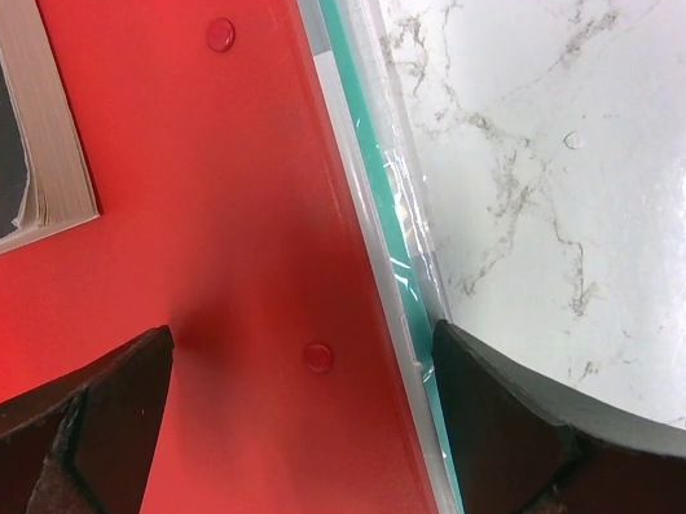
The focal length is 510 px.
[request] Keeping the gripper fixed, does the red folder need to slide rightward to come in line with it? (yes/no)
[reply] Yes.
[request] Along the gripper's pointing axis, does a displacement of 55 millimeters leave the fingertips short of the plane level with the red folder? (yes/no)
[reply] No.
